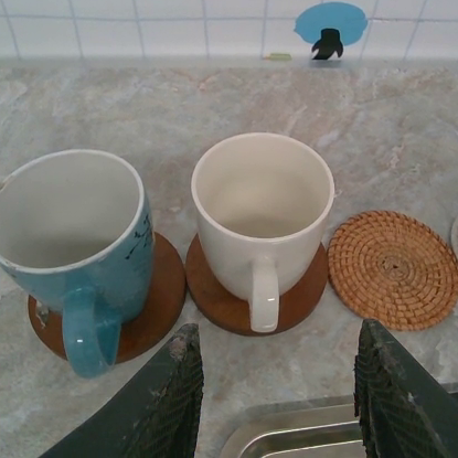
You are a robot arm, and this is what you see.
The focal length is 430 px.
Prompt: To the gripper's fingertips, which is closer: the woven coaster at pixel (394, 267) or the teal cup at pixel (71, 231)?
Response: The teal cup.

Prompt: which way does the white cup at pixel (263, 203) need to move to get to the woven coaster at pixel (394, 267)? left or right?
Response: Right.

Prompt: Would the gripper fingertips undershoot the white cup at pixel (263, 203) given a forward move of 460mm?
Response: No.

